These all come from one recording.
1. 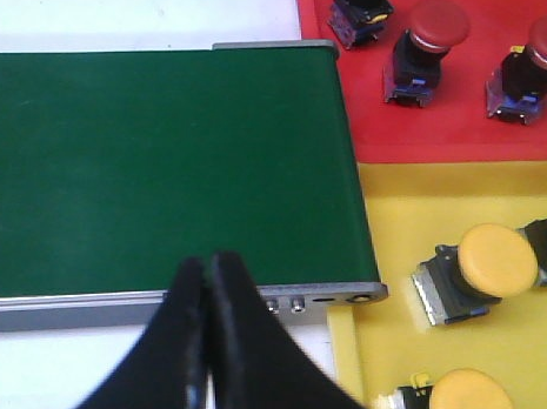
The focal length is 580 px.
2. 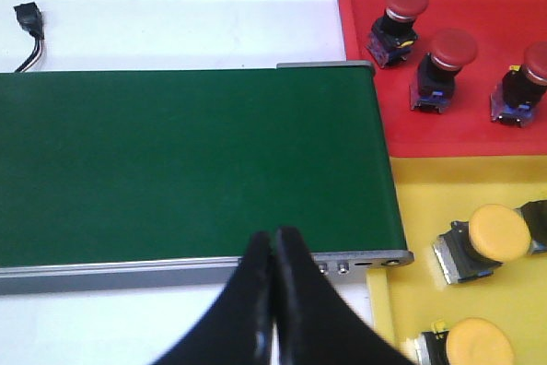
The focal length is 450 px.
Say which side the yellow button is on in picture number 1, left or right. right
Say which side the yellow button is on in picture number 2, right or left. right
